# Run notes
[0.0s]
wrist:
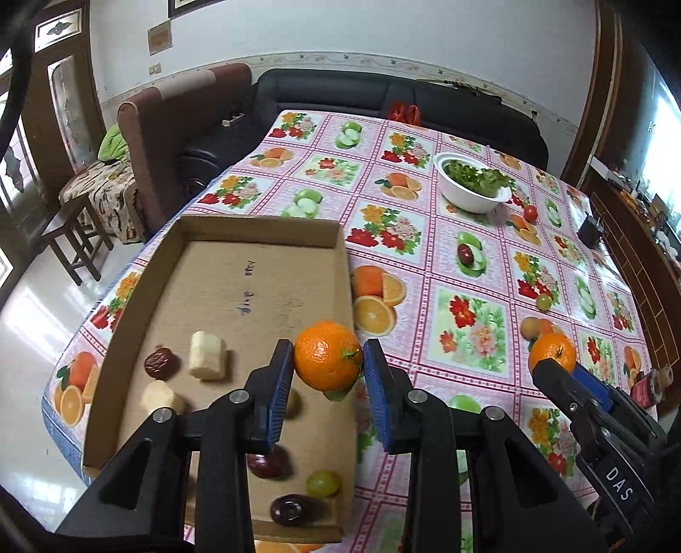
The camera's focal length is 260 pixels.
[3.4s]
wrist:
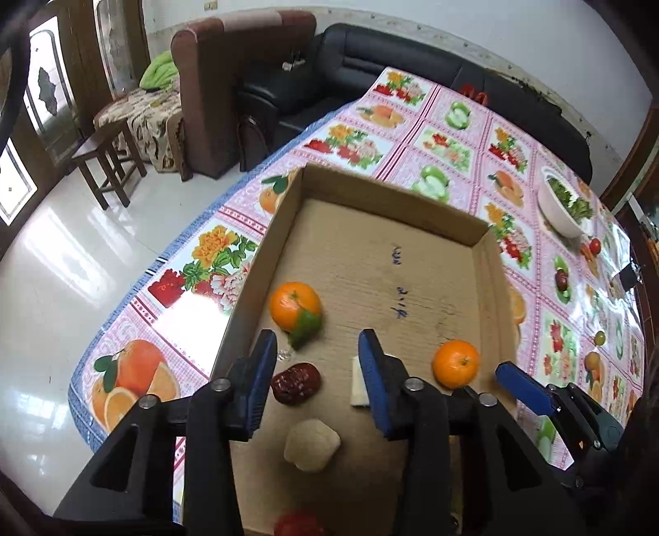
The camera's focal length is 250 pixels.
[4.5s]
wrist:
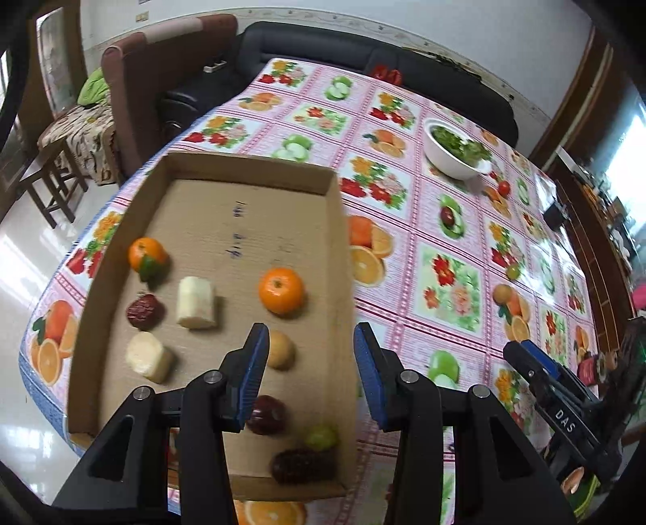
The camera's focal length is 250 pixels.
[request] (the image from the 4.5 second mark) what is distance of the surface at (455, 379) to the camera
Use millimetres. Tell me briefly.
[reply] Its depth is about 198 mm.
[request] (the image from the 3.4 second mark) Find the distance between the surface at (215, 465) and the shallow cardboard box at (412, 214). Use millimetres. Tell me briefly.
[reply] That's roughly 246 mm.
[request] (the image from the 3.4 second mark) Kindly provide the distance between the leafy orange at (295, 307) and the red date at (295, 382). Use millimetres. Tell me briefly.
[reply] About 47 mm.
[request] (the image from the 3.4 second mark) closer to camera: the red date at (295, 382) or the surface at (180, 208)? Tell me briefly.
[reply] The red date at (295, 382) is nearer.
